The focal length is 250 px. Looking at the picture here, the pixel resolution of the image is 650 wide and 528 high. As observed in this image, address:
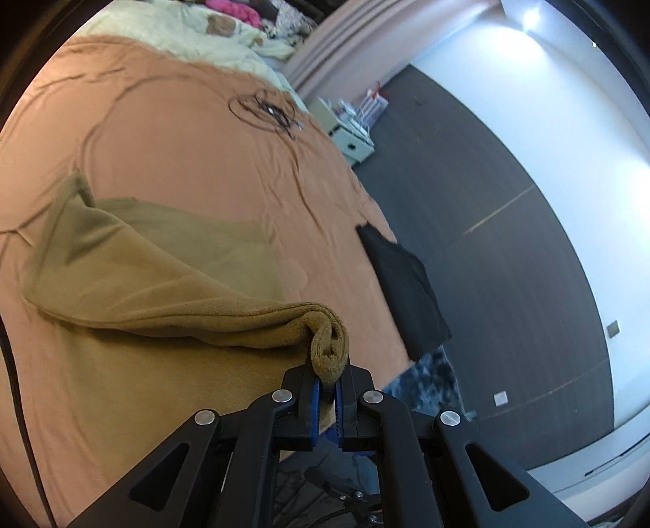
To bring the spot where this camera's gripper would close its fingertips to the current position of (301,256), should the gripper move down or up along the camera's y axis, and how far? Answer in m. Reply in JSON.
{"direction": "up", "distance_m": 0.075}

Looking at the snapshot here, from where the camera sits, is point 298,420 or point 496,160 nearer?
point 298,420

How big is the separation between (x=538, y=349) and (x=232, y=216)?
60.82 inches

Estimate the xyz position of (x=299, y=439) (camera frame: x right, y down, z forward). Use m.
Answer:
(-0.008, 0.045, 0.061)

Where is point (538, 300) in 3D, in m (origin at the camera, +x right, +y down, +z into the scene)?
(1.137, 0.106, 0.992)

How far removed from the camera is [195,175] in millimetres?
347

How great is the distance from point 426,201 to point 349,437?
153.1cm

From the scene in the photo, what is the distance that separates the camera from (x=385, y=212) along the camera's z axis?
1552 millimetres

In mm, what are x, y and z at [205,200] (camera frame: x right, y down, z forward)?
(-186, -124, 339)

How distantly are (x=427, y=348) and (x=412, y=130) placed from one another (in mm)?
1449

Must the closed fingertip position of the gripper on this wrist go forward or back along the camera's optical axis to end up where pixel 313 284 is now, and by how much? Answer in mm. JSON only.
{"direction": "forward", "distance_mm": 264}

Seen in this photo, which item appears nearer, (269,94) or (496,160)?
(269,94)

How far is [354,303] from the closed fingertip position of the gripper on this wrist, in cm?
32.0

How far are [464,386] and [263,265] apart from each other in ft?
4.923

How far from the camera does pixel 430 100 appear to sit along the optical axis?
1238mm

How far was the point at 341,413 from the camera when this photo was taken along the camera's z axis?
0.071 m

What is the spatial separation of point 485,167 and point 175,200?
58.39 inches

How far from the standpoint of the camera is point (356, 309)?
1.454 ft

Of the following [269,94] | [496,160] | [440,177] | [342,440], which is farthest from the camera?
[440,177]

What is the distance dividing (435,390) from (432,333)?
98.0cm

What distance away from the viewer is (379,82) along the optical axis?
1.320 metres

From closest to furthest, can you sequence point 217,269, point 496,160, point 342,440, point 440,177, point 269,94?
point 342,440 < point 217,269 < point 269,94 < point 496,160 < point 440,177

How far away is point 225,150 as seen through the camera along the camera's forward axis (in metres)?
0.432

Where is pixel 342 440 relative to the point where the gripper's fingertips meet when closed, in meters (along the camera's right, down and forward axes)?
(0.005, 0.012, -0.068)

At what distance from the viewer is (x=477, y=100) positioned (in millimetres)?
1038

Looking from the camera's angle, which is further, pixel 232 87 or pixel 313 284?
pixel 232 87

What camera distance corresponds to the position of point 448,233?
51.64 inches
